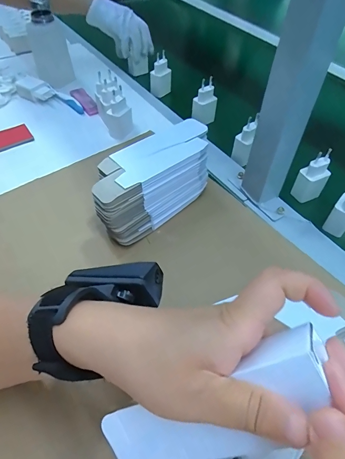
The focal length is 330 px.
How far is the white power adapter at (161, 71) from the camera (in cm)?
64.9
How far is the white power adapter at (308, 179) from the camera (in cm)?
47.0
